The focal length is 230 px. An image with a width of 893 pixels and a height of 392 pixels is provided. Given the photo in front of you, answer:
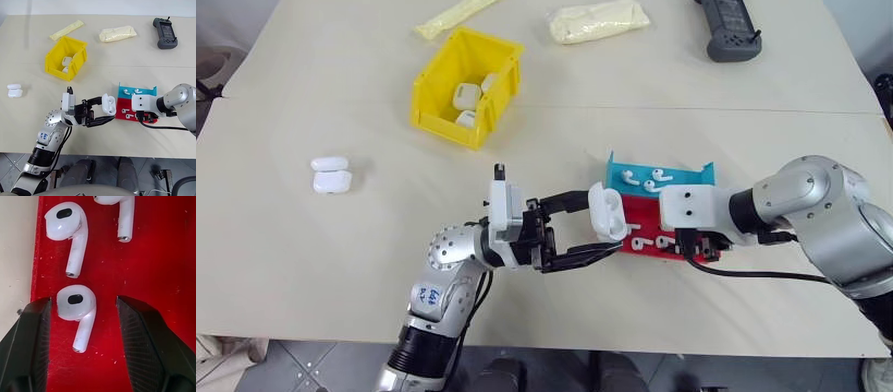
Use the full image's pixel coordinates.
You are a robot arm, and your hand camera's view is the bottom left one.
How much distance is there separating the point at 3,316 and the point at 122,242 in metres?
0.078

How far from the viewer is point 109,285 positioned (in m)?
0.123

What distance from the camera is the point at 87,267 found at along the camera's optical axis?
0.120 m

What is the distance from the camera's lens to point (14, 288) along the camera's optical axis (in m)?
0.121

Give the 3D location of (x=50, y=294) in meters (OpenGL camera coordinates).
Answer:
(-0.026, 0.000, -0.120)

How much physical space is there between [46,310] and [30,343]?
0.065 ft

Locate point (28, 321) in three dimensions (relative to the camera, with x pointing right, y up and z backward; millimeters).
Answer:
(-23, -9, -71)

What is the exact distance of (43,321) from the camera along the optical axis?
0.244 ft

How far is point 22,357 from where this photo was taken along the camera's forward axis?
2.41 inches

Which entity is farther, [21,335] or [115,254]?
[115,254]

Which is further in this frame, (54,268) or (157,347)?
(54,268)

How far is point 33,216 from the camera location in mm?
117

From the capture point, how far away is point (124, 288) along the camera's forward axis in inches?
4.89

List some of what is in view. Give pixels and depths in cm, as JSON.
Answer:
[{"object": "earbud", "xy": [77, 309], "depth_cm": 10.9}, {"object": "red tray", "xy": [178, 263], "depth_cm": 12.3}]

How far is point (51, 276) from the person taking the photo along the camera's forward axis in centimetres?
11.9

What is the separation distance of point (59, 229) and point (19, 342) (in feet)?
0.185

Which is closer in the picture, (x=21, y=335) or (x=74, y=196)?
(x=21, y=335)

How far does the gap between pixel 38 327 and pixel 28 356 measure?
1.1cm
